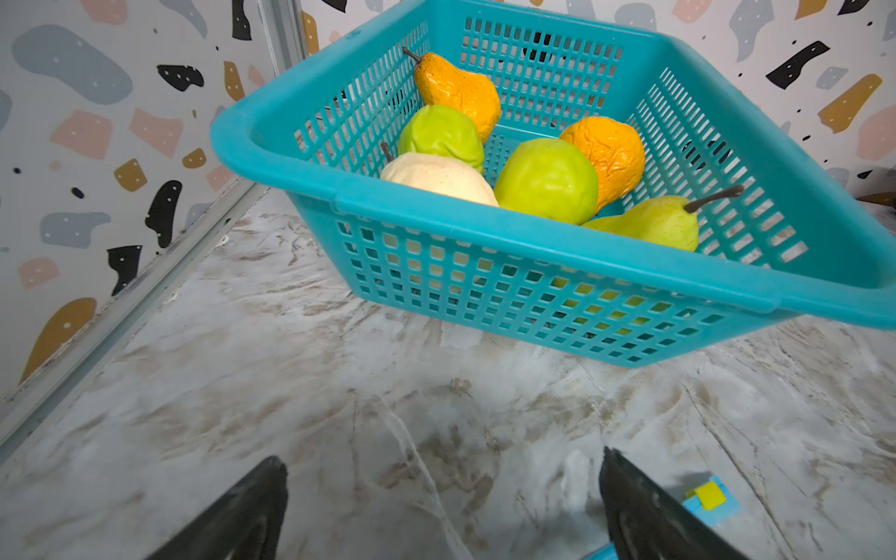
Input: how far is the pear located at (661, 222) in front of gripper along the direction its pointing
Output: around 3.4 inches
Input: How much do the fingers need to go left or right to get in line with the pear located at (661, 222)?
Output: right 4.2 inches
